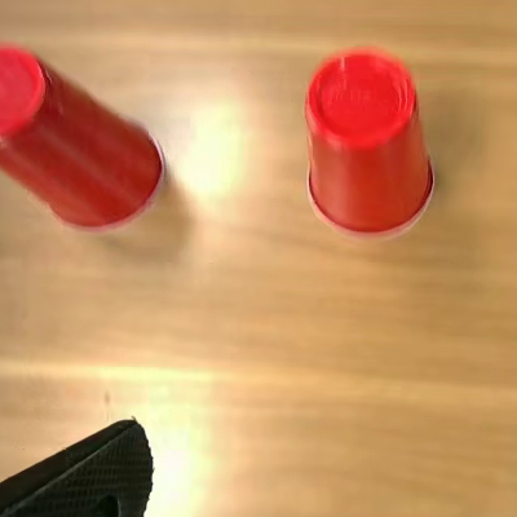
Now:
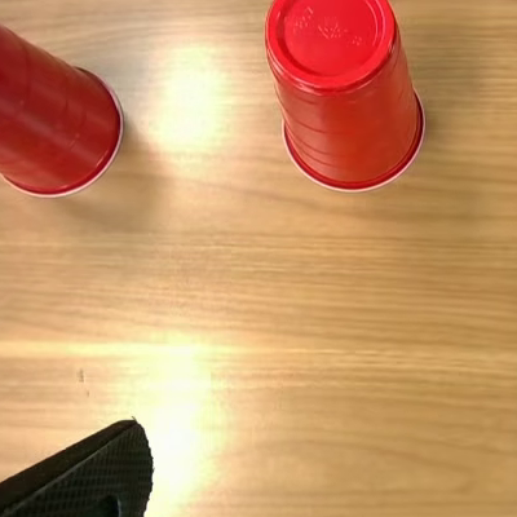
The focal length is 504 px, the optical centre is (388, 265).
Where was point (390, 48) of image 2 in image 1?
[411, 114]
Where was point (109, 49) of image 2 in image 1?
[156, 107]
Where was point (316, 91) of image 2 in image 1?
[343, 148]
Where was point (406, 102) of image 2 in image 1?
[420, 161]
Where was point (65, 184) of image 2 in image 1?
[106, 220]
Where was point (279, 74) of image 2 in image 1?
[314, 132]
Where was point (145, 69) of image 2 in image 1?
[187, 124]
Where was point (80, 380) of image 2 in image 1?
[106, 402]
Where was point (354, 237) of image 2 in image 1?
[367, 278]
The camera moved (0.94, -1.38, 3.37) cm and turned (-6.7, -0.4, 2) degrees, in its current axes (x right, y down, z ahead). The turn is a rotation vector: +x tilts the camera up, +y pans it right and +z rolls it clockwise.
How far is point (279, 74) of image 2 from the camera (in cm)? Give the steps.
In image 1: (314, 132)
Lens distortion: small
With the camera's turn undone = (314, 132) rotated by (6.7, 0.4, -2) degrees = (309, 70)
Shift in x = 309 - 279 = 30 px
Pixels from centre = 309 - 388 = -79 px
Depth = (focal length * move right - pixels from centre * move ahead) / shift = (504 * 0.94 - (-79) * 3.37) / 30 = (473.76 - (-266.23)) / 30 = 739.99 / 30 = 24.7 cm
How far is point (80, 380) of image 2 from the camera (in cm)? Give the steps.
In image 1: (106, 402)
Lens distortion: small
With the camera's turn undone = (106, 402) rotated by (6.7, 0.4, -2) degrees = (121, 349)
Shift in x = 121 - 80 = 41 px
Pixels from centre = 121 - 388 = -267 px
Depth = (focal length * move right - pixels from centre * move ahead) / shift = (504 * 0.94 - (-267) * 3.37) / 41 = (473.76 - (-899.79)) / 41 = 1373.55 / 41 = 33.5 cm
